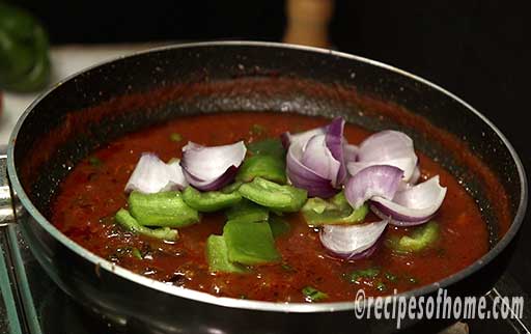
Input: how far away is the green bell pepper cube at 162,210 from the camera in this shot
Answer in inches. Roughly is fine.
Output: roughly 23 in
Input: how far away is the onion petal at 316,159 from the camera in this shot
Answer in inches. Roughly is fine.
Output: roughly 24 in
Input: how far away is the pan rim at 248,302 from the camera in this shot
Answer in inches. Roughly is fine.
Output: roughly 19 in
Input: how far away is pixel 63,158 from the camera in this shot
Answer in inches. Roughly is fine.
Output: roughly 25 in
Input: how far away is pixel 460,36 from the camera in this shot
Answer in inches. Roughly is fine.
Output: roughly 29 in
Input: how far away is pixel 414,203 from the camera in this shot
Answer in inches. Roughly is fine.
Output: roughly 24 in
